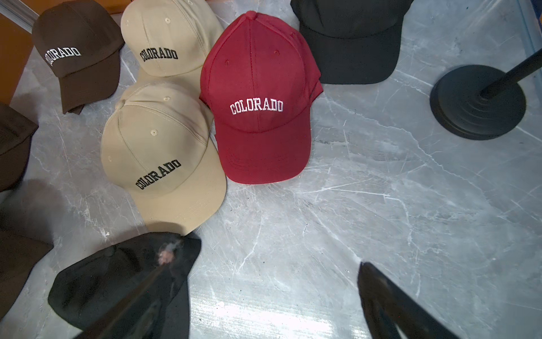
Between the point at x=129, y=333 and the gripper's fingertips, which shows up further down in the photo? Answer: The point at x=129, y=333 is further down in the photo.
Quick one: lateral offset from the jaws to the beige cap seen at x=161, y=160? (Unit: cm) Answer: My estimate is 16.5 centimetres to the left.
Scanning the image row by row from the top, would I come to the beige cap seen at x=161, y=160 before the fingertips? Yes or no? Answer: Yes.
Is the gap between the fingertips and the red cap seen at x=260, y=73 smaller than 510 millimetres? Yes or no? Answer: yes
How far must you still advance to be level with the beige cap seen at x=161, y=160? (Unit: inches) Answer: It's 8.1 inches.
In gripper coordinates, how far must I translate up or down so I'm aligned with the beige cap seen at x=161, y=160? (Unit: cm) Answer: Go 3.8 centimetres down.
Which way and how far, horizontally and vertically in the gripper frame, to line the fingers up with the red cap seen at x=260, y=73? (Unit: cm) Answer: The gripper should go 0.8 centimetres to the left and 7.7 centimetres up.
